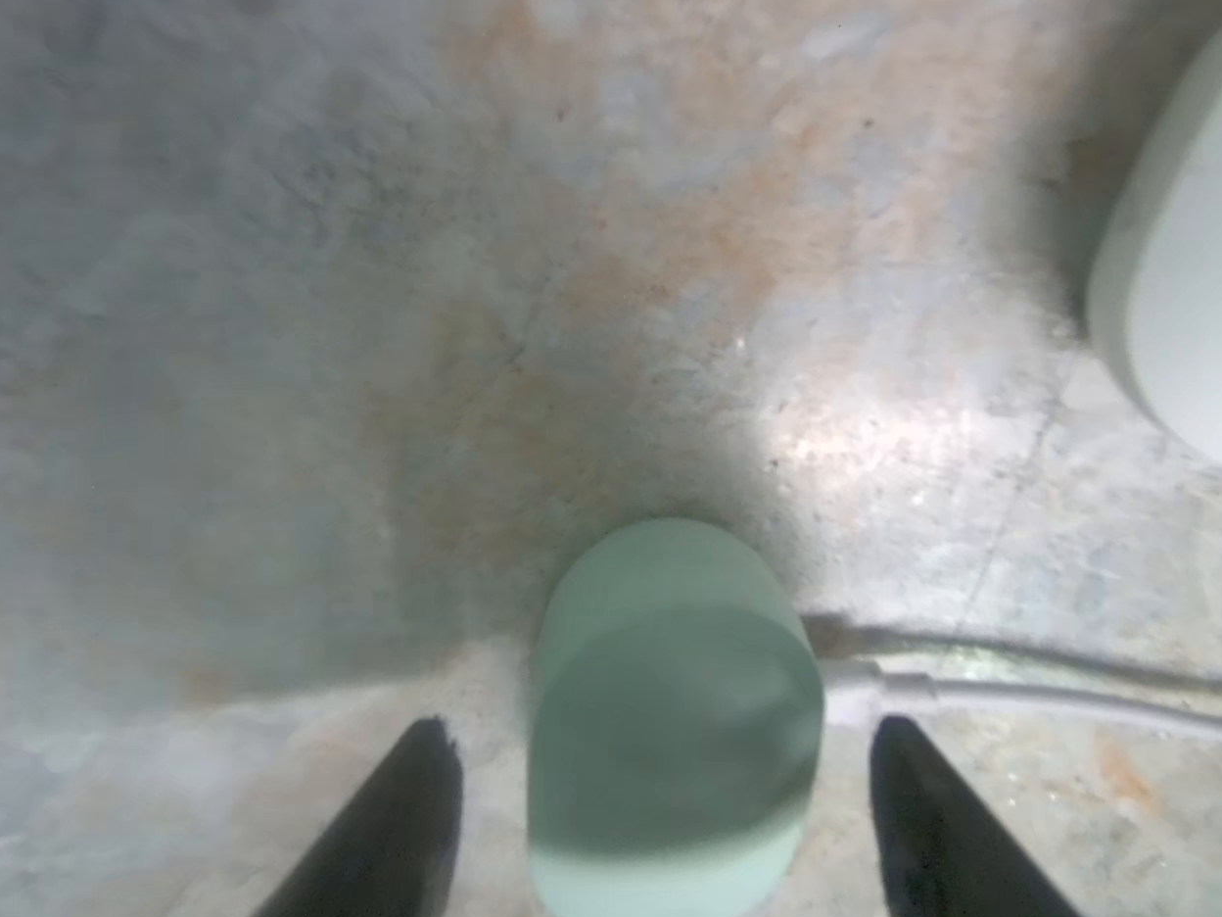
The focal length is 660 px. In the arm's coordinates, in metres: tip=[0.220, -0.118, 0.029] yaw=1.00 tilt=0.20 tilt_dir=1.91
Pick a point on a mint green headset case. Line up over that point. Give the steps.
Mint green headset case: at (668, 634)
Where the gripper would land: (658, 742)
Gap right in the image ~ 0.000 m
Gap up in the image ~ 0.022 m
Image right, in the arm's axes = (cos(yaw), sin(yaw)) = (cos(1.00), sin(1.00)) = (0.540, 0.841)
Image up, in the arm's axes = (-sin(yaw), cos(yaw)) = (-0.841, 0.540)
Move = gap right * image right + gap up * image up = 0.000 * (0.540, 0.841) + 0.022 * (-0.841, 0.540) = (-0.019, 0.012) m
Target = tip + move = (0.220, -0.118) + (-0.019, 0.012) = (0.201, -0.106) m
Length of the move = sqrt((-0.019)**2 + 0.012**2) = 0.022 m
Lined up before the move (within 0.02 m)? 0.022 >= 0.02, so no
